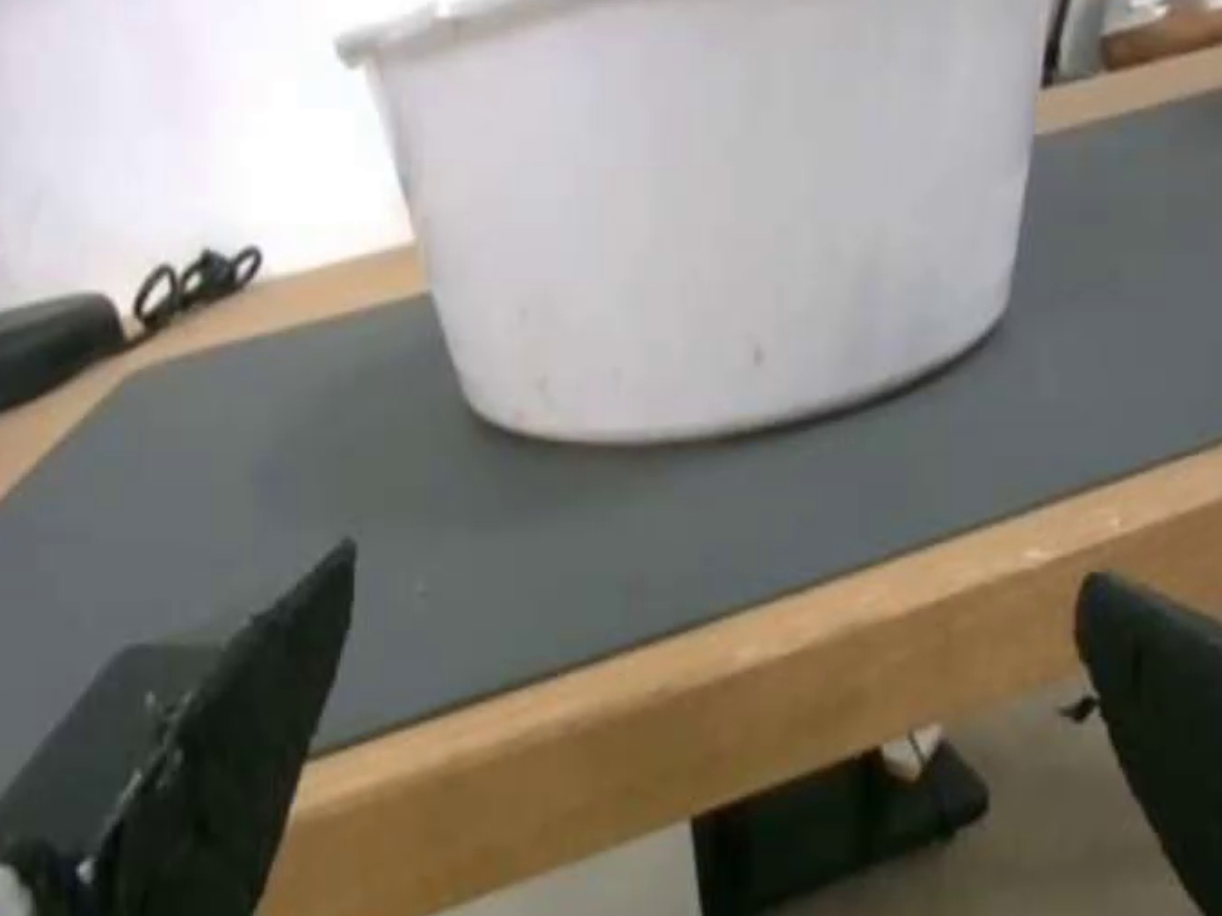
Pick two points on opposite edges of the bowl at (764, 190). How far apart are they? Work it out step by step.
Physical size ≈ 18.9 cm
Opposite edges: (402, 190), (1025, 190)
Size in pixels = 1025 - 402 = 623 px
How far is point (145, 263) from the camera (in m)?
0.720
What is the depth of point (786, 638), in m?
0.187
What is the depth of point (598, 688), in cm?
18.2
